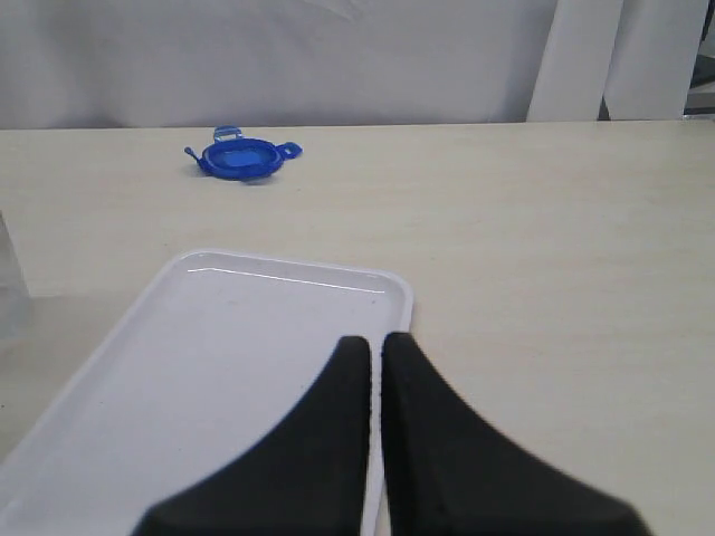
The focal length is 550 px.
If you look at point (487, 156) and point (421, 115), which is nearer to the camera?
point (487, 156)

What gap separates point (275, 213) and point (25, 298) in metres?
0.214

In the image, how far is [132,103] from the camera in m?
0.678

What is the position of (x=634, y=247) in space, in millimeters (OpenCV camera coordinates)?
(245, 2, 490)

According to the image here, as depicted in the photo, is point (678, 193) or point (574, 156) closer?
point (678, 193)

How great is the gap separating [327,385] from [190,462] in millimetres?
251

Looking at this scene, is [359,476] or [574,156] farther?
[574,156]

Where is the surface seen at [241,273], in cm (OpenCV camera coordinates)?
(-9.3, 2.2, 44.6)

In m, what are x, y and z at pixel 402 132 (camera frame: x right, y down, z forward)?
(0.059, -0.143, 0.693)

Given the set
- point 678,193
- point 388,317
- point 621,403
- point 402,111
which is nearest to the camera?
point 621,403

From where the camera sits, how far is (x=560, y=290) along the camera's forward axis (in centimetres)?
43.7

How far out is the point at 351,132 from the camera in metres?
0.688

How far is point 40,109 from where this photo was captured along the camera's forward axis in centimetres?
66.9

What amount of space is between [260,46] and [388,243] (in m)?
0.321

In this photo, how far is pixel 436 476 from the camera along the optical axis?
6.3cm

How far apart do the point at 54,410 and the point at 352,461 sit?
1.027 ft

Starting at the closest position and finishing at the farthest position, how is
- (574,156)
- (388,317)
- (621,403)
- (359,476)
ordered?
(359,476)
(621,403)
(388,317)
(574,156)

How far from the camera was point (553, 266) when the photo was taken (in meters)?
0.463

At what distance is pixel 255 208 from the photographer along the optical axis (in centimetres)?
53.0

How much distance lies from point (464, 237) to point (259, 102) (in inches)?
13.50

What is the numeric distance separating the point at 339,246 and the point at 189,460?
0.734 feet

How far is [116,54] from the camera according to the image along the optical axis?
641mm

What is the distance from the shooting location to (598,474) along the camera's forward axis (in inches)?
12.10
